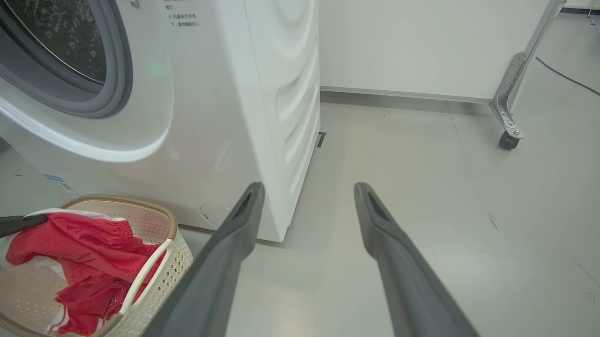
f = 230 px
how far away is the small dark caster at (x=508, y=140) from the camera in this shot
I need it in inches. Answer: The small dark caster at (x=508, y=140) has a depth from the camera of 25.2 inches.
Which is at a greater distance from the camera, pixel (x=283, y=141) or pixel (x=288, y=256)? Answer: Of the two, pixel (x=283, y=141) and pixel (x=288, y=256), the farther is pixel (x=288, y=256).
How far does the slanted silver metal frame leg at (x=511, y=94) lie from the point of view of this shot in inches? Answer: The scene depth at the slanted silver metal frame leg at (x=511, y=94) is 27.3 inches.
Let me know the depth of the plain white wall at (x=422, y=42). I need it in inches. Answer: The distance between the lens and the plain white wall at (x=422, y=42) is 26.3 inches.
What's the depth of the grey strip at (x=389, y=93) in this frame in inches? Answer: The distance from the camera to the grey strip at (x=389, y=93) is 31.8 inches.
